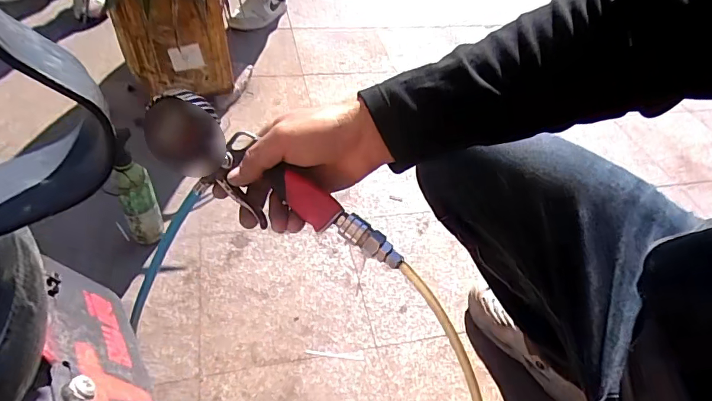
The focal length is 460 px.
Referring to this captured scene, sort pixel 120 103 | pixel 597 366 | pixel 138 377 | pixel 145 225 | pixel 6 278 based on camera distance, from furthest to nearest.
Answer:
pixel 120 103
pixel 145 225
pixel 597 366
pixel 138 377
pixel 6 278

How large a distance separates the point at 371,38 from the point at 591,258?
127.3 cm

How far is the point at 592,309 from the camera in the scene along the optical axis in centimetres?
46.4

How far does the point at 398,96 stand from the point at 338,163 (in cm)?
7.8

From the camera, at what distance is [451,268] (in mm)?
963

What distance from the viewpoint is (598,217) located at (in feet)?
1.58

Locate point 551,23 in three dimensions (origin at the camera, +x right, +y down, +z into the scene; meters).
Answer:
(0.166, -0.150, 0.391)

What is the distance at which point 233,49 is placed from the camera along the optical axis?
4.999ft

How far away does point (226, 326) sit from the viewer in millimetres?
808

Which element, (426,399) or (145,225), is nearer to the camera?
(426,399)

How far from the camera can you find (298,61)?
1.39 m

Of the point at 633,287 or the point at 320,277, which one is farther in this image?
the point at 320,277

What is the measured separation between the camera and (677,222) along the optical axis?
0.49 m

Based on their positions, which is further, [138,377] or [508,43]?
[508,43]

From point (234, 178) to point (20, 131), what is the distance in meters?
0.98

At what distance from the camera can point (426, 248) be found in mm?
991

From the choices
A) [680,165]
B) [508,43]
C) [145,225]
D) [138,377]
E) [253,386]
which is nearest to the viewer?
[138,377]

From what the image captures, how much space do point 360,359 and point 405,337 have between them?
97 millimetres

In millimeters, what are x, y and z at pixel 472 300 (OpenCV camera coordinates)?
(217, 186, 856)

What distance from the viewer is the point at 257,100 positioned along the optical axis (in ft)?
4.07

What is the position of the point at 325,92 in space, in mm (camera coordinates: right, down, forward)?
(-87, -310, 1320)

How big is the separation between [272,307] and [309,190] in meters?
0.51

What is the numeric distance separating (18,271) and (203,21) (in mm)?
961
